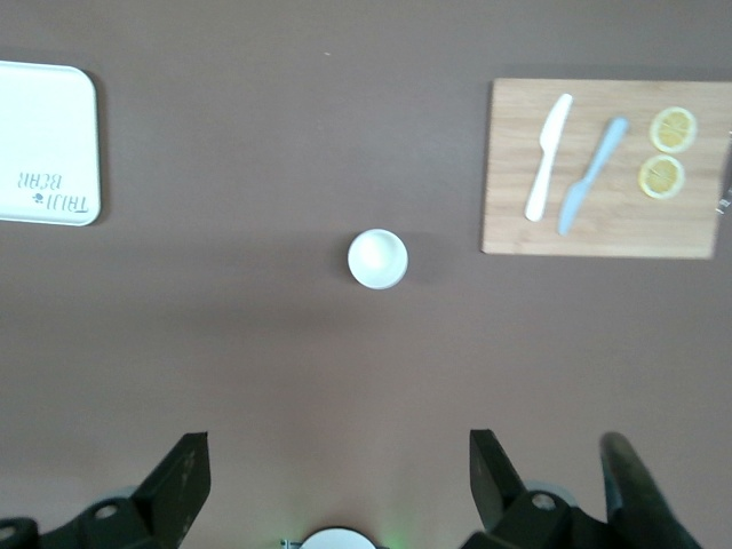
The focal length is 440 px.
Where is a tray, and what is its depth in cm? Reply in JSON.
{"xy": [47, 144], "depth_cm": 63.4}
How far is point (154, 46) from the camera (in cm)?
60.9
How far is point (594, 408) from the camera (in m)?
0.698
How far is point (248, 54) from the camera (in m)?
0.609
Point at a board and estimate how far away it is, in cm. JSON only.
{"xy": [603, 167], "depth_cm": 62.2}
